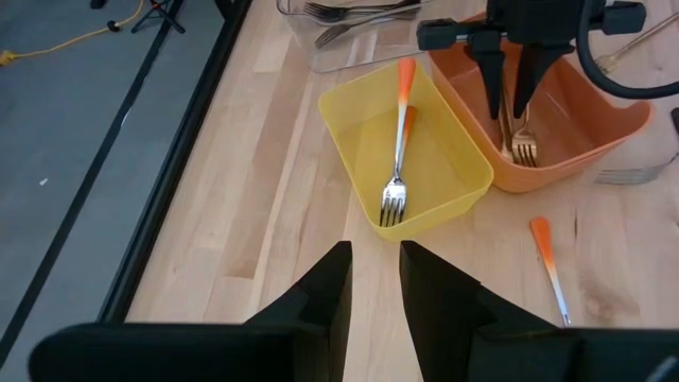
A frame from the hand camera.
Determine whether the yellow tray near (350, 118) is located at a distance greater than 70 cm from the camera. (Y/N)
N

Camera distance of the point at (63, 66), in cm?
Around 212.6 cm

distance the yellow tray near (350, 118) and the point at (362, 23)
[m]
Around 0.193 m

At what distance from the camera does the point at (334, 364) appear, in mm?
Around 65 mm

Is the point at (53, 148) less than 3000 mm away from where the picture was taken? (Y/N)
Y

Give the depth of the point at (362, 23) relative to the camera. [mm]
Around 533 mm

